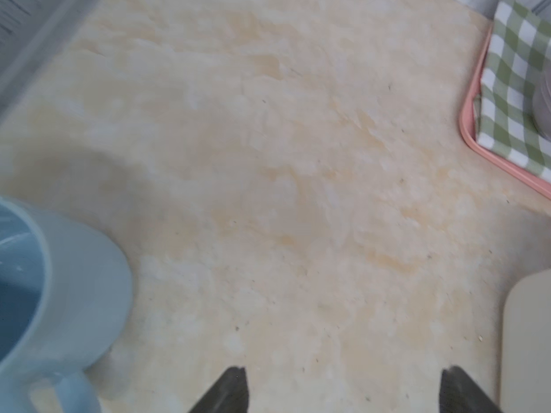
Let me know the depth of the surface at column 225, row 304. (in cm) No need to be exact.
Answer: ~24 centimetres
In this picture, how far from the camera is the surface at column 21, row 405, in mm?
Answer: ~153 millimetres
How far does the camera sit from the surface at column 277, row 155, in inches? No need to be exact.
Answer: ~11 inches
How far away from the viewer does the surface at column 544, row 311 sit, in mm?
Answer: ~205 millimetres
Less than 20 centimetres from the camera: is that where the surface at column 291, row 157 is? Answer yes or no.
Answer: no
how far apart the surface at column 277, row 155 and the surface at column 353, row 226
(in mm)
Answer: ~92 millimetres
